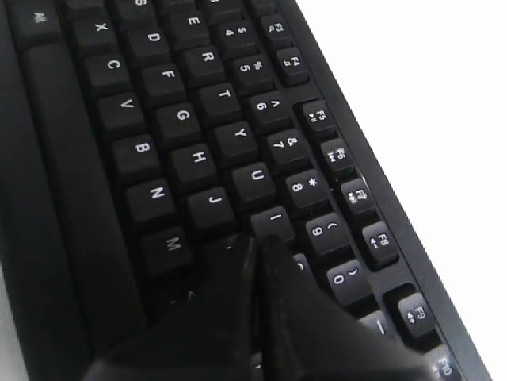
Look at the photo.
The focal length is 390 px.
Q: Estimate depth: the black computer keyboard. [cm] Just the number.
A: 15.1
